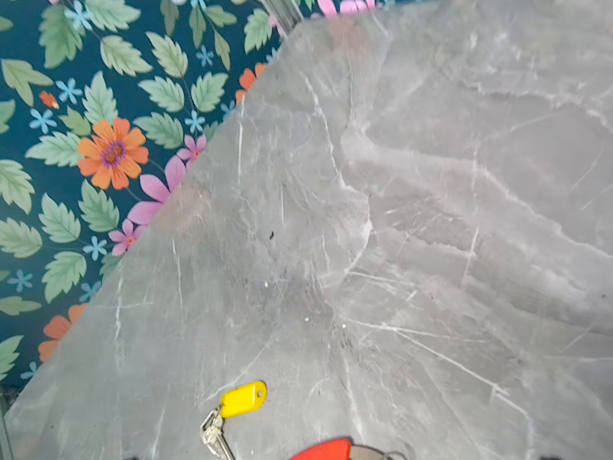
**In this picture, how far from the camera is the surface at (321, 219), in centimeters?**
40.4 centimeters

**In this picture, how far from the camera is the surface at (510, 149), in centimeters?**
32.1 centimeters

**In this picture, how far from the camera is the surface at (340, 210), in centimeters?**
39.6 centimeters

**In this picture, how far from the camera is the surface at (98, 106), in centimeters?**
62.5 centimeters

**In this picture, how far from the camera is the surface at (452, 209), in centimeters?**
32.1 centimeters

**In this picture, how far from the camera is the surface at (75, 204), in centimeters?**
63.0 centimeters

